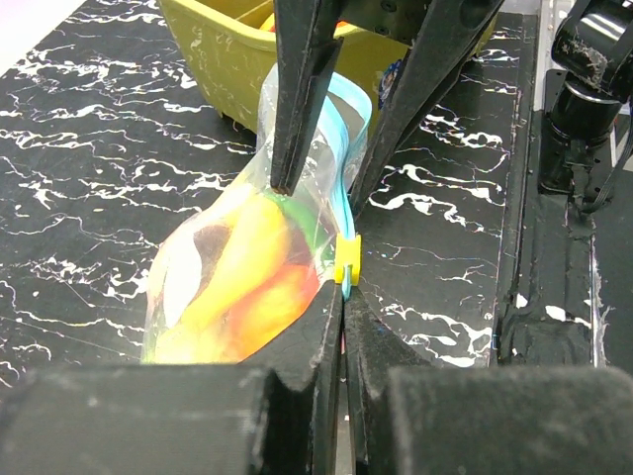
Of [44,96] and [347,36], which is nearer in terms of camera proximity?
[347,36]

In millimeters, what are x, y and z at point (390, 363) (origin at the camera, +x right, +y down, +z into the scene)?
(14, 24, 79)

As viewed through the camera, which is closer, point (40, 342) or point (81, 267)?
point (40, 342)

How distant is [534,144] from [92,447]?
19.84 inches

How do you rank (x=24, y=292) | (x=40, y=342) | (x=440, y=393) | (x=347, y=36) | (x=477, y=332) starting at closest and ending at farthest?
1. (x=440, y=393)
2. (x=347, y=36)
3. (x=477, y=332)
4. (x=40, y=342)
5. (x=24, y=292)

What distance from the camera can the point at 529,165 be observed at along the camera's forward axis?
0.436m

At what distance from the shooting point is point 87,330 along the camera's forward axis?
390 millimetres

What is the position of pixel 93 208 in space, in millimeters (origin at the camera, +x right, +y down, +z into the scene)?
(-236, -31, 472)

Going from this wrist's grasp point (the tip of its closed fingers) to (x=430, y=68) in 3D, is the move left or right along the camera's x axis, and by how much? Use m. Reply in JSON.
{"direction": "right", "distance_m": 0.026}

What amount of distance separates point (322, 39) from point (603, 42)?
0.324 metres

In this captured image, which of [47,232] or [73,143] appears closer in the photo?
[47,232]

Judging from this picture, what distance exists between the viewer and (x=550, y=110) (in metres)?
0.460

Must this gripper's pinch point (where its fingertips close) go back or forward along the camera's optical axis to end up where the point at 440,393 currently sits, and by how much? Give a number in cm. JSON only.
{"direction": "back", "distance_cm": 11.6}

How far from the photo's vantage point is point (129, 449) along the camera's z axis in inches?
1.25

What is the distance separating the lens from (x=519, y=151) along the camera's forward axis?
1.471ft

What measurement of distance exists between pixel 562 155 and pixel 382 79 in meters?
0.212

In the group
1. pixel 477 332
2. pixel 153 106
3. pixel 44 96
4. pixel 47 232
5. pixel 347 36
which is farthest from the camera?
pixel 44 96

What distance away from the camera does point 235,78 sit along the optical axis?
0.405 metres

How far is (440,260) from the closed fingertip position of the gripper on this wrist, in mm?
258

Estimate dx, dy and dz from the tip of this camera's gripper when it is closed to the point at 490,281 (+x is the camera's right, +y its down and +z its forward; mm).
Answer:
(145, 19, 219)

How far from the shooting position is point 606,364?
0.312 metres

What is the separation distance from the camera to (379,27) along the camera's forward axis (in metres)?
0.174

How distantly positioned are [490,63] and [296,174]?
1.586 feet

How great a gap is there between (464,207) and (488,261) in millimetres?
65

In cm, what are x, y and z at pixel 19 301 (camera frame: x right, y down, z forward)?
(-27.6, 6.0, 41.6)

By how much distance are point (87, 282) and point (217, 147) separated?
0.197 meters

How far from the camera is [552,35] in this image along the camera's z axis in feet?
1.835
